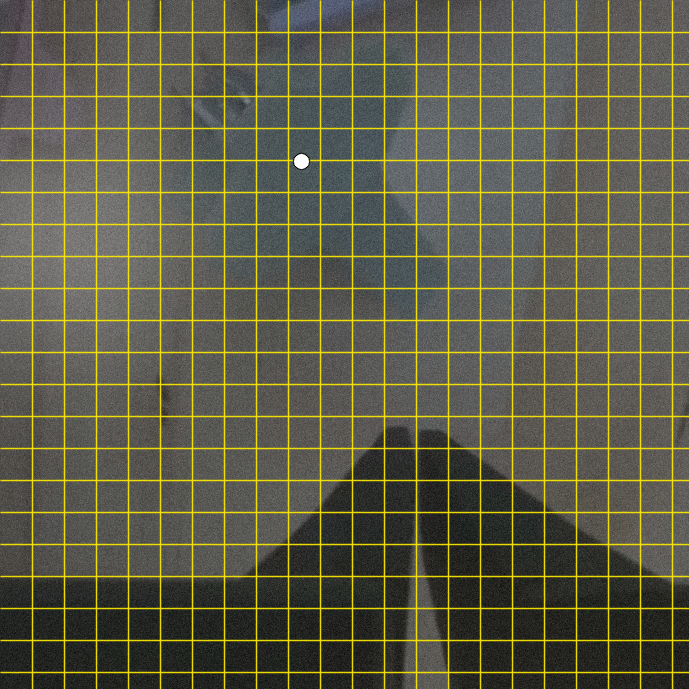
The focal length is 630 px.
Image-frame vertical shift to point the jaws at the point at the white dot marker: Up
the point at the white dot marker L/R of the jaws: Left
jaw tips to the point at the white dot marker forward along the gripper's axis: 29 millimeters
